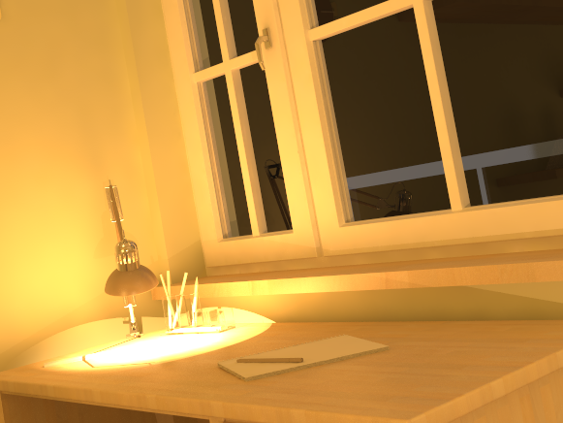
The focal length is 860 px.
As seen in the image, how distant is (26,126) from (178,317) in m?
0.73

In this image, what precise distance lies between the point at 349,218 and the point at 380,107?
1.07ft

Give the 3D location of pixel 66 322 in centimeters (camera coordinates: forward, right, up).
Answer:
(253, -64, -33)

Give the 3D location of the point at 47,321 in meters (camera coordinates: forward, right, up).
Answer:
(2.49, -0.68, -0.32)

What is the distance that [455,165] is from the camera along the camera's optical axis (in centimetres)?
212

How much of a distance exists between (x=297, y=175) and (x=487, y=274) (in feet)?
2.45

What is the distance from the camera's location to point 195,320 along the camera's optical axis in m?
2.44

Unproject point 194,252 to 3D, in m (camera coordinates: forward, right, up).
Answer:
(2.83, -0.29, -0.14)

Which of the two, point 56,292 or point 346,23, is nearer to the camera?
point 346,23

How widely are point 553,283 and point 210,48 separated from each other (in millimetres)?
1345

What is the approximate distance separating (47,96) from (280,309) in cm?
95

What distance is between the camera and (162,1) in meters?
2.84

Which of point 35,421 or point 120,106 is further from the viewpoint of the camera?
point 120,106

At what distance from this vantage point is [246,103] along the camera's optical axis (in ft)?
8.60

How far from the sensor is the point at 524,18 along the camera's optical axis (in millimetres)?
1949

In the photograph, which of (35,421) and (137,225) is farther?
(137,225)

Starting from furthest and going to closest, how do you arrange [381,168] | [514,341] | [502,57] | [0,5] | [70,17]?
[70,17] → [0,5] → [381,168] → [502,57] → [514,341]

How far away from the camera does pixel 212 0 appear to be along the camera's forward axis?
2.64m

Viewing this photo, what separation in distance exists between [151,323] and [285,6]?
42.6 inches

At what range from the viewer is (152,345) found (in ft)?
7.52

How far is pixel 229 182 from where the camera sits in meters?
2.73

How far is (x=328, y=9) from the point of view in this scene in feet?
7.68

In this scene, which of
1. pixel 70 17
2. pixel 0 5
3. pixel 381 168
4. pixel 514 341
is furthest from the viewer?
pixel 70 17
